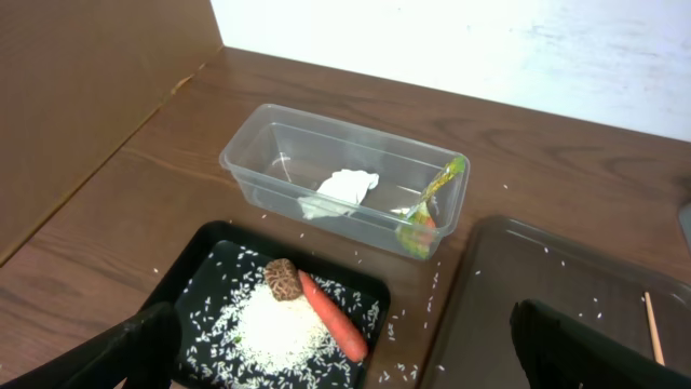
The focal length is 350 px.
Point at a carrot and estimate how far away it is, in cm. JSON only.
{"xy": [347, 335], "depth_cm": 39.7}
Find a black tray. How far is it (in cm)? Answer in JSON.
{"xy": [219, 239], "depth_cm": 49.3}
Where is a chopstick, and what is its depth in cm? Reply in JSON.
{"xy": [649, 302], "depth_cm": 44.1}
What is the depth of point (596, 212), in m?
0.525
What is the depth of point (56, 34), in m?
0.481
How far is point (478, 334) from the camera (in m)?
0.422
